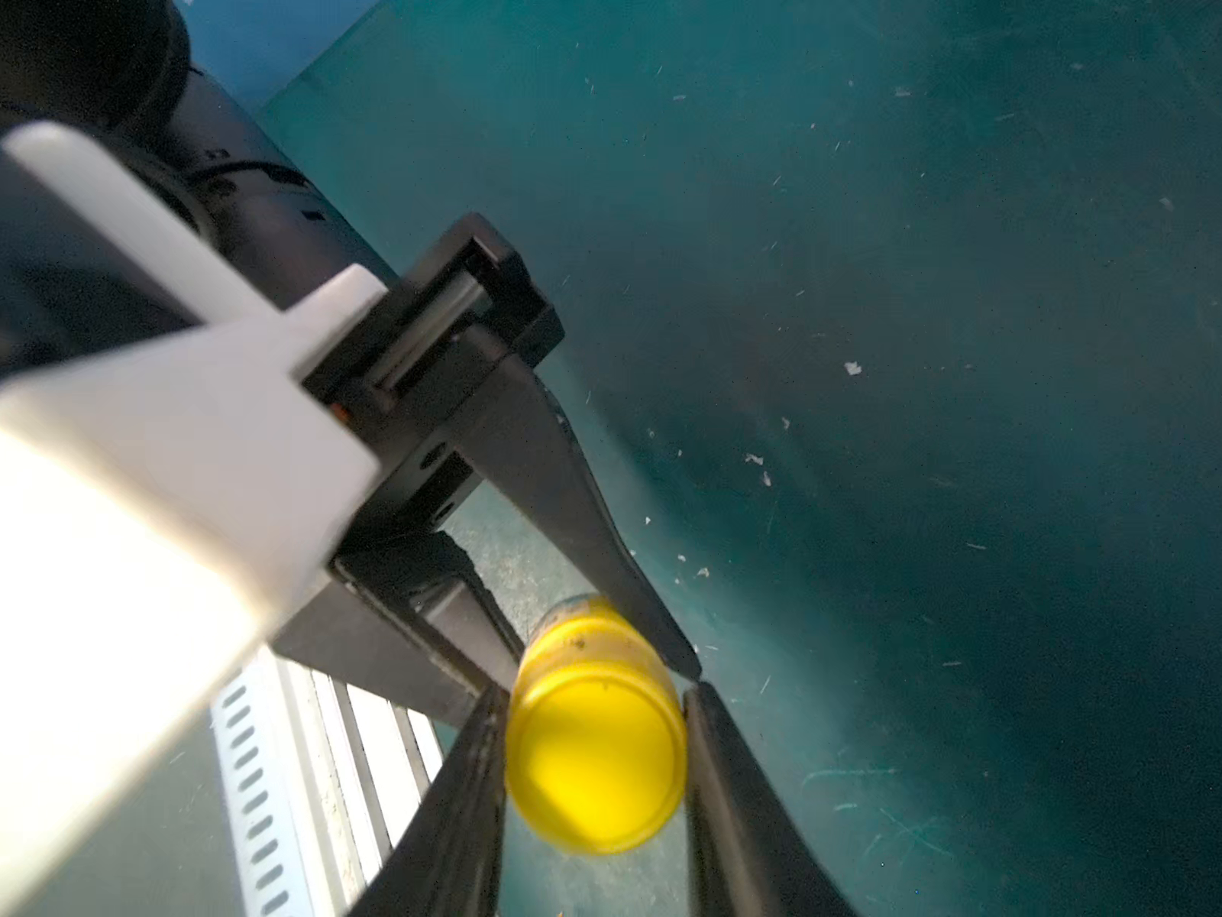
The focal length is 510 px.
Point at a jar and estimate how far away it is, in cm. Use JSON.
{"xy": [598, 766], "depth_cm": 8.6}
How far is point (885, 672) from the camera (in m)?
0.205
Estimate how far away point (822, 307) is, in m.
0.252
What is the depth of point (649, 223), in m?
0.297
